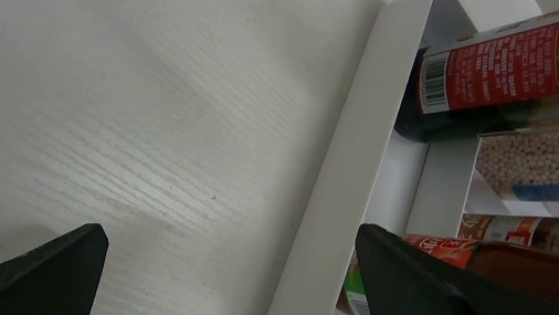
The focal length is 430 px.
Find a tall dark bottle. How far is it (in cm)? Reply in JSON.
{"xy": [527, 75], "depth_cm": 22.0}
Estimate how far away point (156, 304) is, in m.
0.195
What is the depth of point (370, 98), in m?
0.252
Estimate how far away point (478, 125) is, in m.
0.257
